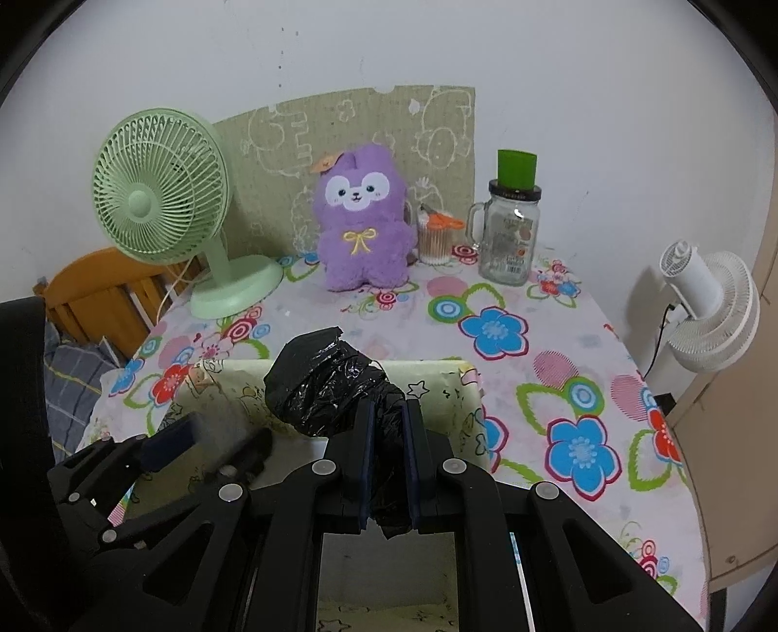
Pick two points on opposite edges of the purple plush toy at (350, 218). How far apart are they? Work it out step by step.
Real span ≈ 12.1 cm
Opposite edges: (318, 222), (405, 213)
Apparent span = √((405 − 318)² + (222 − 213)²) = 87 px
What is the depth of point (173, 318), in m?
0.416
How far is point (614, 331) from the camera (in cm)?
31.0
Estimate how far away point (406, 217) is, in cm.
41.0
